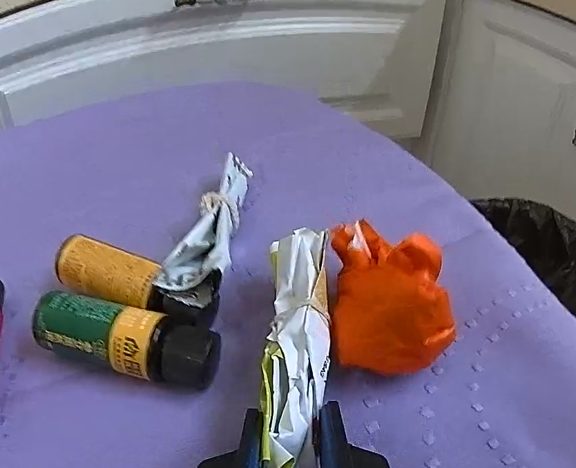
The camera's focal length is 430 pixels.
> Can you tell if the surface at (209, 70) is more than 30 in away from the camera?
No
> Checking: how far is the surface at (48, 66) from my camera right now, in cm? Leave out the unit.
44.6
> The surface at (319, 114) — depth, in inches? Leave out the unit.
12.6
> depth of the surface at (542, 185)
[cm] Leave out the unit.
57.7
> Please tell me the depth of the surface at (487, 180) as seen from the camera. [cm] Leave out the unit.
68.7
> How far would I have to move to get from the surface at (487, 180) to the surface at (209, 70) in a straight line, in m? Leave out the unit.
0.490
